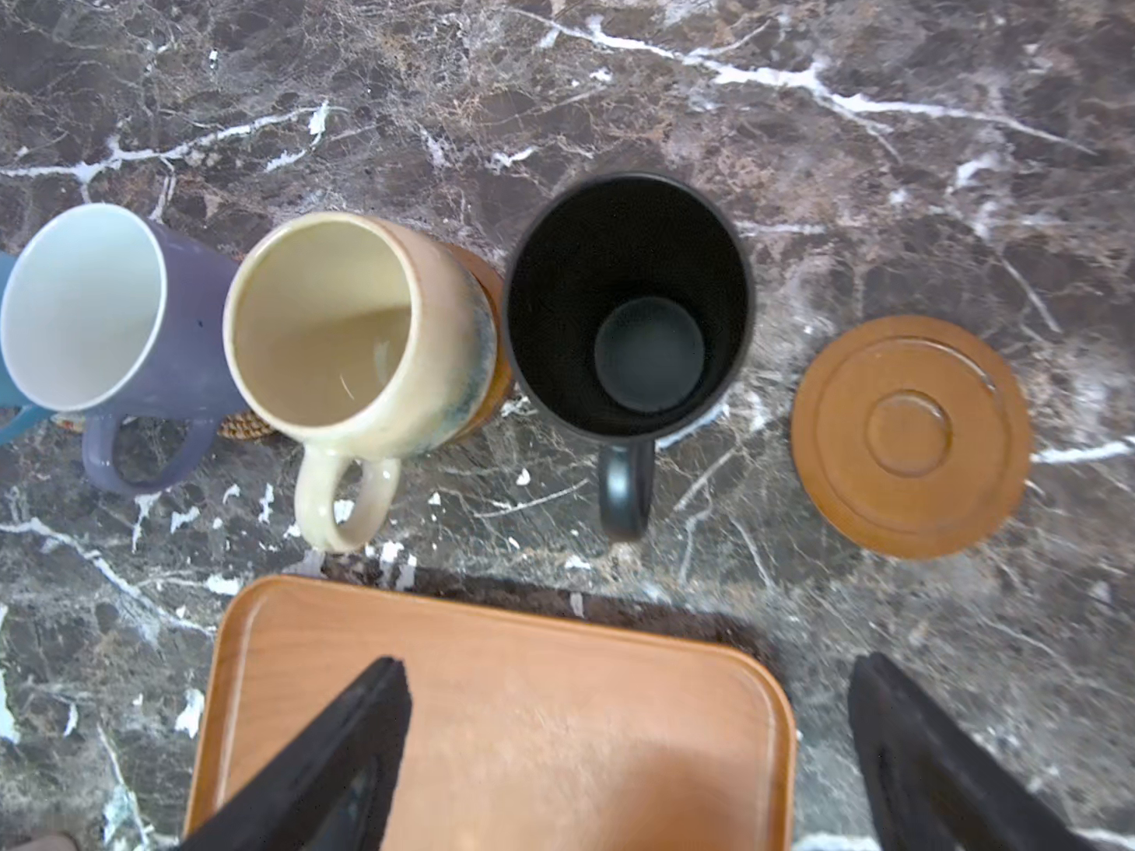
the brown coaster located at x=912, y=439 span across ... 10.9 centimeters
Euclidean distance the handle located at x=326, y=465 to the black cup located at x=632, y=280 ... 15.5 centimeters
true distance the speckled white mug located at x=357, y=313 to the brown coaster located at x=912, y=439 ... 29.0 centimeters
